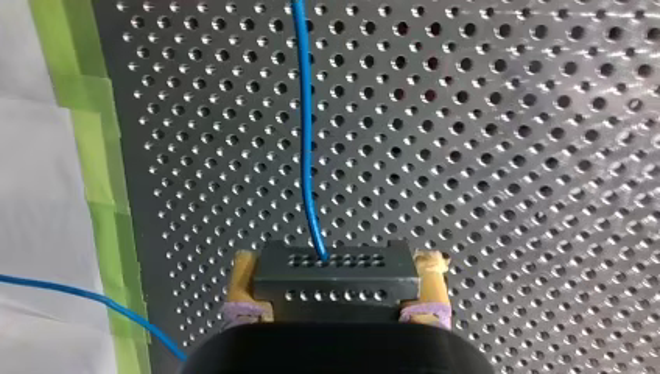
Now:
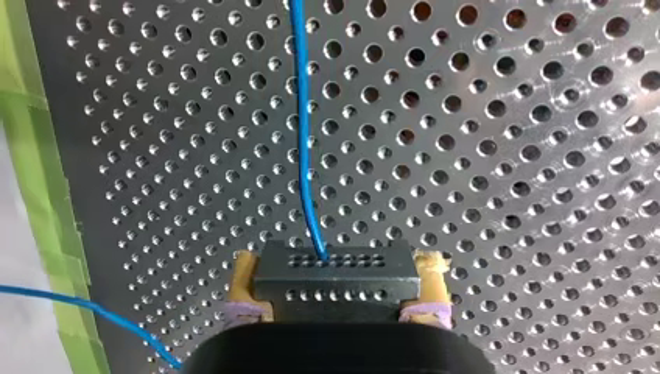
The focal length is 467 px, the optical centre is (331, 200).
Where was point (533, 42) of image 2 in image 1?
[468, 169]
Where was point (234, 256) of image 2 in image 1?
hidden
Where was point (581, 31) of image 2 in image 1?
[496, 164]
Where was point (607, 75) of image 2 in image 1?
[517, 188]
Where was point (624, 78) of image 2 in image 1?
[527, 190]
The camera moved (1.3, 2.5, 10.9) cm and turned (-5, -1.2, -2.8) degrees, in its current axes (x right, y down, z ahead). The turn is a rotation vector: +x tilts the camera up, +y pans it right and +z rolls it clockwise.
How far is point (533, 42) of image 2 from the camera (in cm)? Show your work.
Match in image 1: (468, 169)
Lens distortion: small
Without the rotation = (468, 169) rotated by (5, 1.2, 2.8) degrees = (482, 135)
Parallax in y = 135 - 42 = 93 px
Pixels from centre = 135 - 200 = -65 px
Depth = (focal length × move down - pixels from centre × move ahead) / parallax = (467 × 2.5 - (-65) × 10.9) / 93 = (1167.5 - (-708.5)) / 93 = 1876 / 93 = 20.2 cm
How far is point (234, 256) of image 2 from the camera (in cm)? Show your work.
Match in image 1: hidden, so can't triangulate
Depth by eye ≈ 31.5 cm
